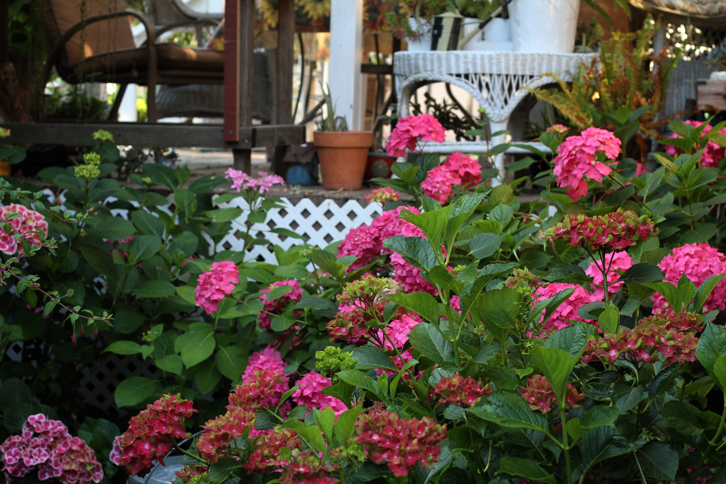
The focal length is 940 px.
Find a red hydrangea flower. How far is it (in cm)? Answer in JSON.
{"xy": [602, 230], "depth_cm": 152.9}
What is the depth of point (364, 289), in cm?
154.7
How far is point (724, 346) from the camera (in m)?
1.45
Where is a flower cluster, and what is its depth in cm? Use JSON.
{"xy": [643, 344], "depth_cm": 141.6}
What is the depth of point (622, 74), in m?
2.67
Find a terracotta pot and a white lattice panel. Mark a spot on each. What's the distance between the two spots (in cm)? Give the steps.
Terracotta pot: at (343, 157), depth ~ 296.3 cm
White lattice panel: at (300, 223), depth ~ 280.1 cm
Gap in the image plane ~ 24.4 cm
Depth gap = 296.3 - 280.1 = 16.2 cm
Total distance = sqrt(gap in the image plane**2 + depth gap**2) = sqrt(24.4**2 + 16.2**2) = 29.3 cm
